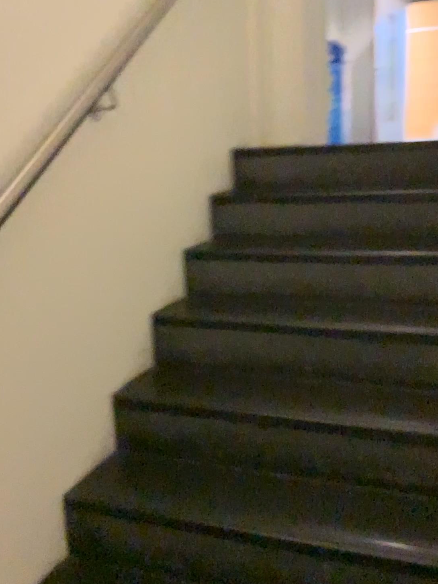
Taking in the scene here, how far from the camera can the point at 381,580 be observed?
1.38m

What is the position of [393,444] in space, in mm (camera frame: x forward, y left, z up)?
(1595, -425, -371)

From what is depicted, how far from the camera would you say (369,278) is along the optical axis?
6.87ft

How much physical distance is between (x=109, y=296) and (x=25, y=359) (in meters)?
0.43

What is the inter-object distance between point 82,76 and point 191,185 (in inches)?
32.3

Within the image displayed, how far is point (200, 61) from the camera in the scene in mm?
2537

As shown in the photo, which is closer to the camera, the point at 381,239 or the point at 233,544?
the point at 233,544

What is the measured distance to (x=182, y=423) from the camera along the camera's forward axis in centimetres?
180

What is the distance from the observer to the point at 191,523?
154cm

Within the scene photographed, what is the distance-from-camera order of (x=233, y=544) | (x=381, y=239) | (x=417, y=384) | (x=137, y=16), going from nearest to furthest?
(x=233, y=544), (x=417, y=384), (x=137, y=16), (x=381, y=239)

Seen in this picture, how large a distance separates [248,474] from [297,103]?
176 centimetres

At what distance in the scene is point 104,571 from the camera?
5.25 feet

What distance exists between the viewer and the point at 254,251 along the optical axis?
2353mm

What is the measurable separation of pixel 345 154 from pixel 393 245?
20.6 inches

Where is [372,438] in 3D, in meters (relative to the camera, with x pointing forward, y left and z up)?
(1.62, -0.38, -0.36)

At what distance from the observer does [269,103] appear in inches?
113

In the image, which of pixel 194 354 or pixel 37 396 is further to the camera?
pixel 194 354

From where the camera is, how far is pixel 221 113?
277cm

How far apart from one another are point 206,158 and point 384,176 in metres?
0.70

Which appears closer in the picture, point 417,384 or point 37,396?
point 37,396

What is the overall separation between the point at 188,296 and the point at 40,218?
0.83 m

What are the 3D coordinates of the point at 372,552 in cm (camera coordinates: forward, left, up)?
(138, -32, -55)

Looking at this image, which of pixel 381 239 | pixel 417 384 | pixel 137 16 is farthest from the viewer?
pixel 381 239
